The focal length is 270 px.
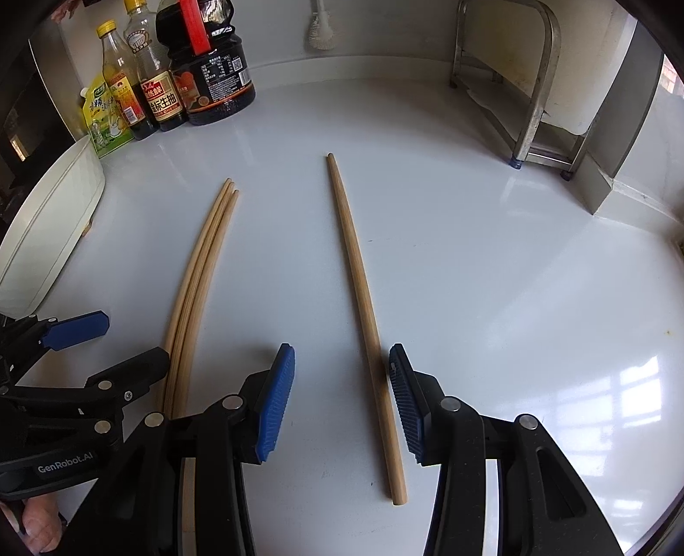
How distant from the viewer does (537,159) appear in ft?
0.595

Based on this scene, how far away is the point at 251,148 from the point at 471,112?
0.257m

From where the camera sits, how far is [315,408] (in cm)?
11.5

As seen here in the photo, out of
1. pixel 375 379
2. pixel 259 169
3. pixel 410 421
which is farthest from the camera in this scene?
pixel 259 169

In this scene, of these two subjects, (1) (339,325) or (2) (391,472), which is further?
(1) (339,325)

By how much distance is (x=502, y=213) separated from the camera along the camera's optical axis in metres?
0.167

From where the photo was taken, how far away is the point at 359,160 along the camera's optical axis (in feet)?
0.666

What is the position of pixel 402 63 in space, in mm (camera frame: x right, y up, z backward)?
(86, 308, -287)

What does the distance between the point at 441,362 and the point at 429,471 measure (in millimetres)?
55

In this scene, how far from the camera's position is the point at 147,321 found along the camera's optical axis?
0.143 meters

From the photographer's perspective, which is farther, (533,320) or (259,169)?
(259,169)

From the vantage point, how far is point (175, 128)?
0.301 metres

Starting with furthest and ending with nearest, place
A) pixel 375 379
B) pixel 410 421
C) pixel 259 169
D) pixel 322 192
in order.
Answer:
pixel 259 169
pixel 322 192
pixel 375 379
pixel 410 421

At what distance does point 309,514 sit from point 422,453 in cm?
7.3

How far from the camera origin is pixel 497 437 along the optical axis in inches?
2.49

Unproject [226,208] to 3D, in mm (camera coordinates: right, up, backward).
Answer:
(-85, 52, -182)

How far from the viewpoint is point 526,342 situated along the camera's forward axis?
0.397ft

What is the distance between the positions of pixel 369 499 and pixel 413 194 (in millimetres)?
186

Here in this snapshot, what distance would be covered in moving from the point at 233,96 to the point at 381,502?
0.410m

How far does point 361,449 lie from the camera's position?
10.4 cm

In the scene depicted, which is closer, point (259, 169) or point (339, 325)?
point (339, 325)

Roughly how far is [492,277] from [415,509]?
0.134 metres

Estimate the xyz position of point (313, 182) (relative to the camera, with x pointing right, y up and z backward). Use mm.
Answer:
(-21, 72, -192)
